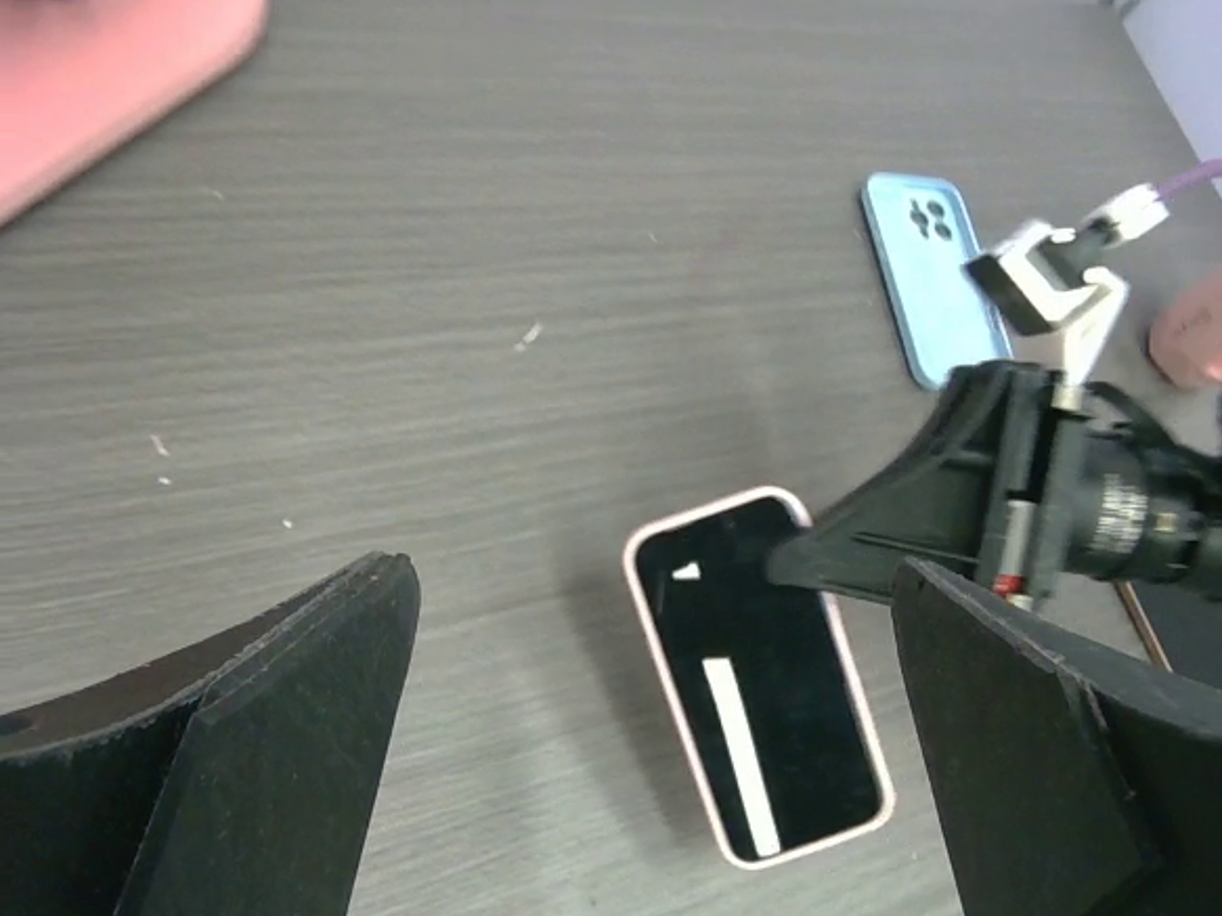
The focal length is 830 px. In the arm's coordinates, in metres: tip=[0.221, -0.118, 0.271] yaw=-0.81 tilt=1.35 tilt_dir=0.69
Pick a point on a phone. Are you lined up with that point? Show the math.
Phone: at (751, 657)
Spot straight below the gripper: (480, 758)
Error right in the picture: about 0.094 m
Error up in the picture: about 0.032 m
Picture right, in the arm's axes = (cos(yaw), sin(yaw)) = (cos(-0.81), sin(-0.81)) = (0.689, -0.724)
Picture up, in the arm's axes = (-sin(yaw), cos(yaw)) = (0.724, 0.689)
Move = error right * picture right + error up * picture up = 0.094 * (0.689, -0.724) + 0.032 * (0.724, 0.689) = (0.088, -0.046) m
Target = tip + move = (0.221, -0.118) + (0.088, -0.046) = (0.309, -0.164) m
Length of the move = sqrt(0.088^2 + (-0.046)^2) = 0.099 m
Lined up (within 0.02 m)? 0.099 >= 0.02, so no
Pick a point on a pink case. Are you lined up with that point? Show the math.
Pink case: at (99, 59)
Spot straight below the gripper: (480, 758)
Error right in the picture: about -0.223 m
Error up in the picture: about 0.314 m
Picture right, in the arm's axes = (cos(yaw), sin(yaw)) = (cos(-0.81), sin(-0.81)) = (0.689, -0.724)
Picture up, in the arm's axes = (-sin(yaw), cos(yaw)) = (0.724, 0.689)
Move = error right * picture right + error up * picture up = -0.223 * (0.689, -0.724) + 0.314 * (0.724, 0.689) = (0.074, 0.378) m
Target = tip + move = (0.221, -0.118) + (0.074, 0.378) = (0.295, 0.260) m
Length of the move = sqrt(0.074^2 + 0.378^2) = 0.385 m
Lined up (within 0.02 m)? 0.385 >= 0.02, so no
